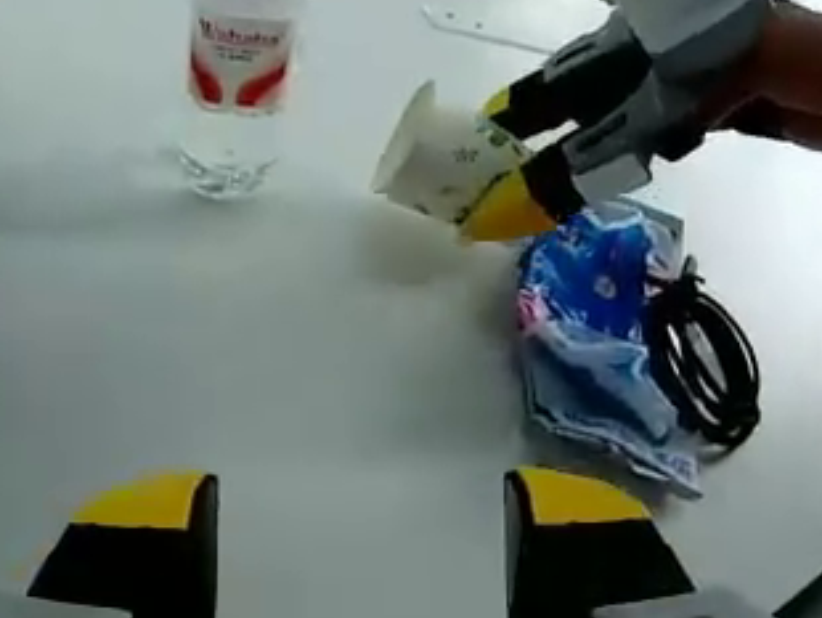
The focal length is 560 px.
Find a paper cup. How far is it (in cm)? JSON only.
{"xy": [446, 155], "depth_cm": 26.4}
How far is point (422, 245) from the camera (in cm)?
31.6
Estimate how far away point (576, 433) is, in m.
0.218
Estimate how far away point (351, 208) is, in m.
0.323
